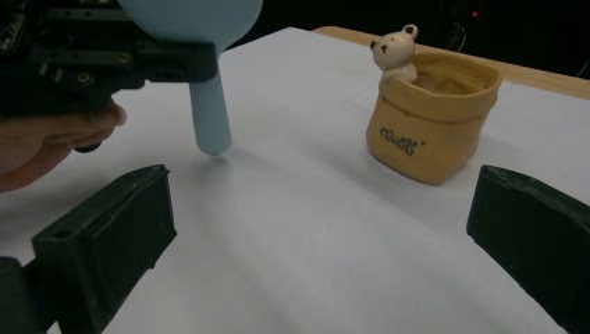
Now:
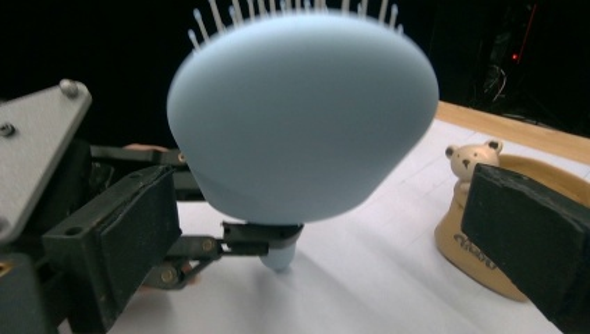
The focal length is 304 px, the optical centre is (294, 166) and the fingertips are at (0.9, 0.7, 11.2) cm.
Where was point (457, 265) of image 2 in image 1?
[383, 161]
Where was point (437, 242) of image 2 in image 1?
[368, 145]
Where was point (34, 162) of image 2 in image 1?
out of view
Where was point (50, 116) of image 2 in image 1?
out of view
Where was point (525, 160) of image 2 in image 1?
[444, 56]
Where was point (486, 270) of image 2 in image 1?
[405, 157]
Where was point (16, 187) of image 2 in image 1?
out of view
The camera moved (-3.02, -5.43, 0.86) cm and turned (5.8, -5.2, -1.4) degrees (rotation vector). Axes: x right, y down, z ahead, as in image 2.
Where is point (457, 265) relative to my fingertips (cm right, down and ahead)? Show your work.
Same point in image 1: (383, 161)
Lens distortion: small
Without the rotation = (383, 161) rotated by (-5.8, 5.2, 1.4) degrees = (414, 195)
Shift in y = 195 − 265 = -70 px
Pixels from centre = 195 − 166 = 29 px
Depth = (focal length × move down − pixels from centre × move ahead) / shift = (304 × (-5.43) − 29 × 0.86) / (-70) = (-1650.72 − 24.94) / (-70) = -1675.66 / (-70) = 23.9 cm
Right of the camera = (x − centre x) × depth / focal length = (457 − 294) × 23.9 / 304 = 12.8 cm
Down from the camera = (y − centre y) × depth / focal length = (265 − 166) × 23.9 / 304 = 7.8 cm
From the fingertips = (right, down, depth) − fingertips = (12.8, 7.8, 23.9) − (0.9, 0.7, 11.2) = (11.9, 7.1, 12.7) cm
Between the fingers? no
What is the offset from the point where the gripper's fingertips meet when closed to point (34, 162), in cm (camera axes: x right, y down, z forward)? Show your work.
Same point in image 1: out of view, so can't triangulate
Depth by eye ≈ 10.8 cm
Right of the camera ≈ -9.4 cm
Down from the camera ≈ -0.2 cm
From the fingertips = (right, down, depth) − fingertips = (-9.4, -0.2, 10.8) − (0.9, 0.7, 11.2) = (-10.3, -0.9, -0.4) cm
Between the fingers? no
